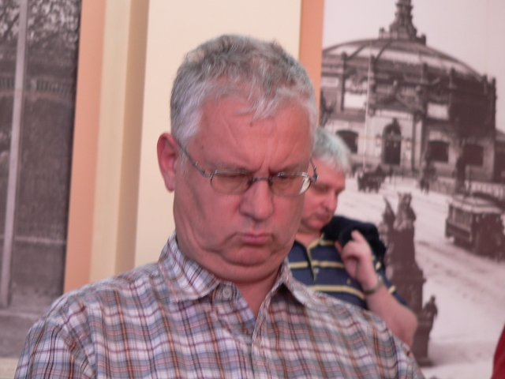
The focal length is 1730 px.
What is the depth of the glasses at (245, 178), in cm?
208.0
